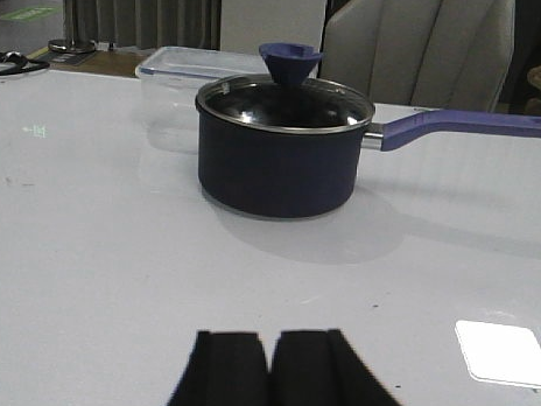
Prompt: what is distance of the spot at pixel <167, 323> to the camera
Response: It's roughly 38.5 centimeters from the lens.

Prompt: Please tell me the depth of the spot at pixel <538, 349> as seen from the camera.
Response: It's about 40.0 centimeters away.

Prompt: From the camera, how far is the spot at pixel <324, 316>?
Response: I'd say 40.9 centimeters.

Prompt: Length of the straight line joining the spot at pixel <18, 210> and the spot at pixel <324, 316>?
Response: I get 28.3 centimeters.

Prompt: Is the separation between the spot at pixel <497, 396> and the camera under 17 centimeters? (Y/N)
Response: N

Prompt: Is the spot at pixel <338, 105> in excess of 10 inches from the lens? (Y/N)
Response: Y

